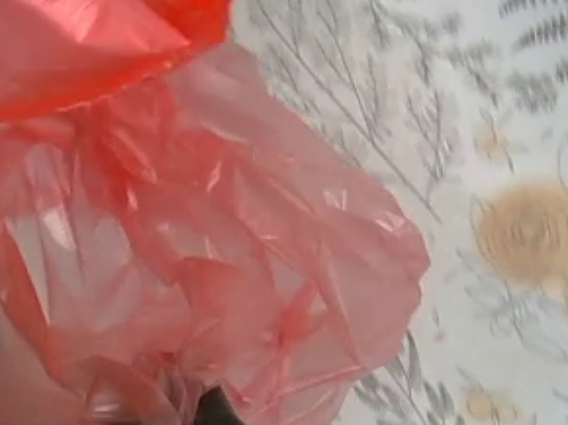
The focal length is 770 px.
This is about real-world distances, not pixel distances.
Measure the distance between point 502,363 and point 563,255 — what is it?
0.173 ft

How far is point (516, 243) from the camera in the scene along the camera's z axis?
0.351 meters

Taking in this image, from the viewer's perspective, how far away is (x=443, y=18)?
0.374 m

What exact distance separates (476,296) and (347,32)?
5.46 inches

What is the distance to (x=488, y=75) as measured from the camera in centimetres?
36.5

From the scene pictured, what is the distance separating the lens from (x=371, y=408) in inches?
13.86

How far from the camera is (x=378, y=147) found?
0.371 m

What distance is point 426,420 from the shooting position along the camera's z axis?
1.137 feet

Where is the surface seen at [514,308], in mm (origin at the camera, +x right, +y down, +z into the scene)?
(99, 42, 347)

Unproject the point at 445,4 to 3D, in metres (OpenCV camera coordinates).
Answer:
(0.073, -0.095, 0.375)

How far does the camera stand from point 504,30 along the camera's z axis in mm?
367

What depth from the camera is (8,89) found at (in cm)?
12.9

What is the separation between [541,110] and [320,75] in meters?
0.101

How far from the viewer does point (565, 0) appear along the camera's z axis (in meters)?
0.363

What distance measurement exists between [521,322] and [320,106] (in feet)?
0.442

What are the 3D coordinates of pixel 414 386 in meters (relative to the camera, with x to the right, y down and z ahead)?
(0.058, 0.078, 0.350)
